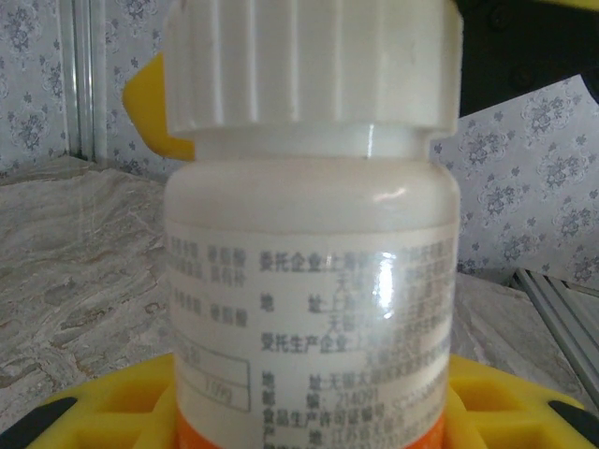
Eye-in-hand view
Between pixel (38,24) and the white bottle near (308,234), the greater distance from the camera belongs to pixel (38,24).
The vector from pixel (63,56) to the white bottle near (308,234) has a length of 24.9 inches.
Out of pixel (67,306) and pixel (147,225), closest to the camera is pixel (67,306).
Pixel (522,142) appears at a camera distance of 19.9 inches.
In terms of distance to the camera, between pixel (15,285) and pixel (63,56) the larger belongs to pixel (63,56).
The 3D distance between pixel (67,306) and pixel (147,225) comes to 5.8 inches.
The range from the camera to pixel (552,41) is 3.2 inches.
